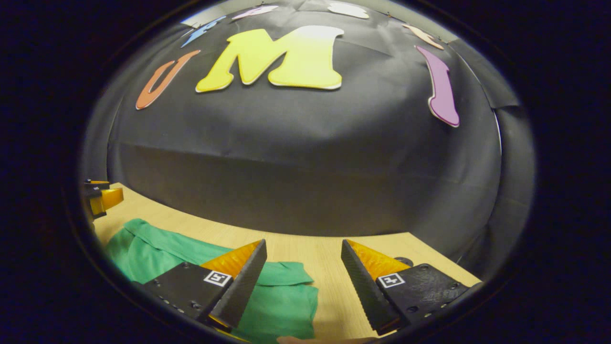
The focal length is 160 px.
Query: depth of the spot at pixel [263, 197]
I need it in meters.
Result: 0.29
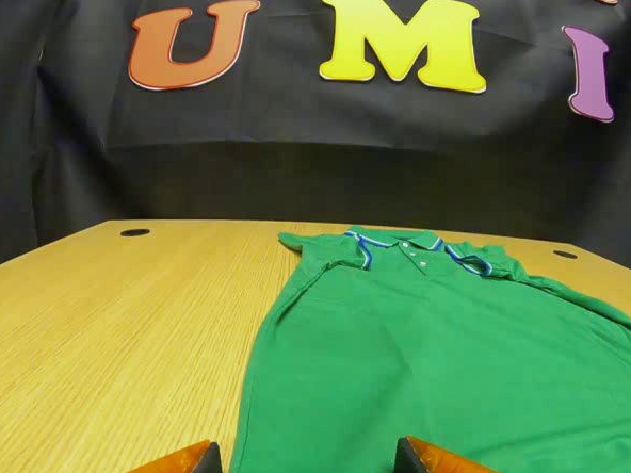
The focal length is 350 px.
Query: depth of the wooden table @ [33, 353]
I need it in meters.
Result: 0.19
